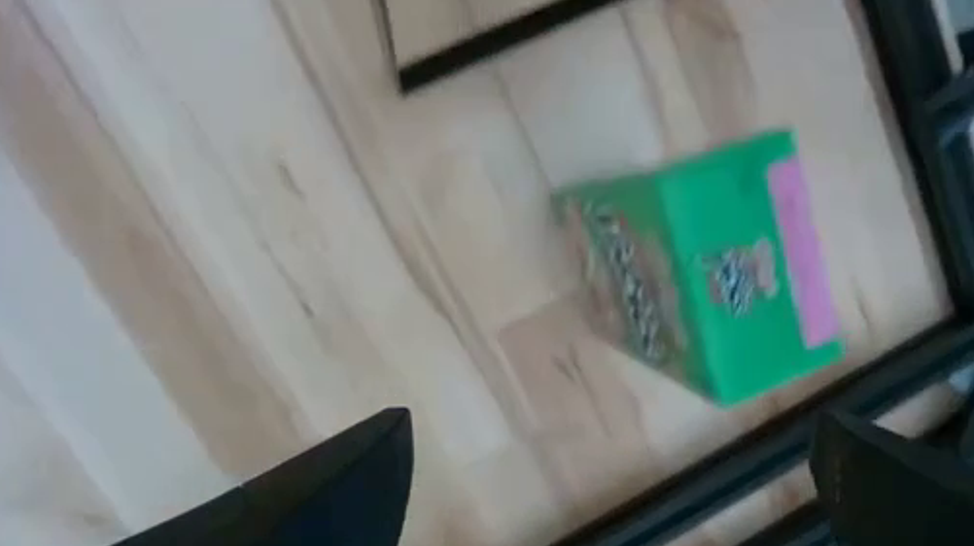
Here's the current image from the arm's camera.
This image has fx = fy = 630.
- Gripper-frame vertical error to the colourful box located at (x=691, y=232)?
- Up 21 millimetres
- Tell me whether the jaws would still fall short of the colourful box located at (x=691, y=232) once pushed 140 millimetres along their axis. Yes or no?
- No
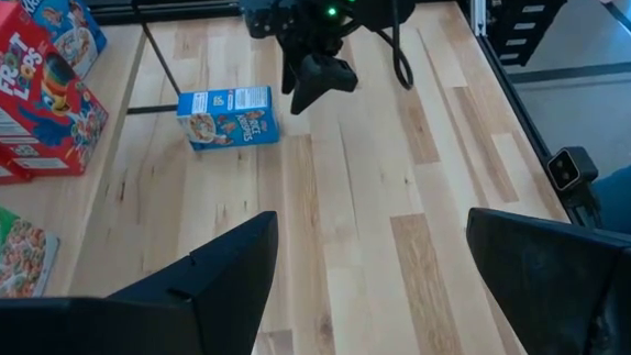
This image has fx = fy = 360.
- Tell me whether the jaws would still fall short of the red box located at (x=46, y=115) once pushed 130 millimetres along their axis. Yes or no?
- Yes
